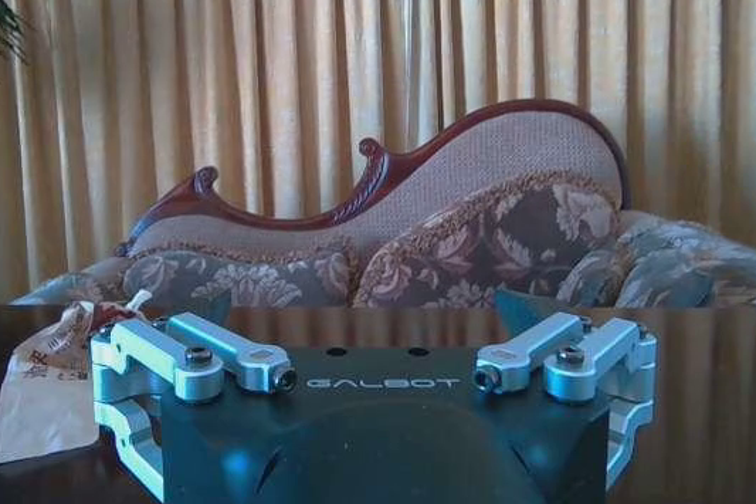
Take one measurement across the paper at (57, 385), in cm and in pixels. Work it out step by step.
Actual size ≈ 12.8 cm
Opposite edges: (36, 456), (84, 301)
Size in the image = √((84 − 36)² + (456 − 301)²) = 162 px
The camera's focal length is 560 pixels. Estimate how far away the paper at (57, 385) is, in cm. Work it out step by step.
Distance = focal length × actual size ÷ size in the image = 560 × 12.8 ÷ 162 = 44.2 cm
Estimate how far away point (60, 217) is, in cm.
256.3
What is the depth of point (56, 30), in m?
2.479
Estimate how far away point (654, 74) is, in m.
2.236
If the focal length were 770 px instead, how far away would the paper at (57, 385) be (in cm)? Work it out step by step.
Distance = focal length × actual size ÷ size in the image = 770 × 12.8 ÷ 162 = 60.8 cm
